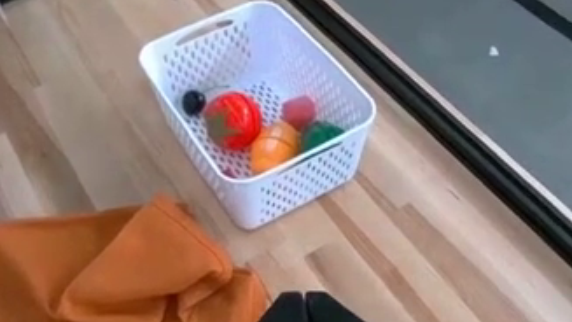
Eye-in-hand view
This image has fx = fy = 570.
lens-to-point <397, 112> distance (centimeters) ... 59.4
point <383, 116> vs point <359, 217> closest ... point <359, 217>
point <383, 116> to point <397, 112> straight line (centimeters) ... 1.5
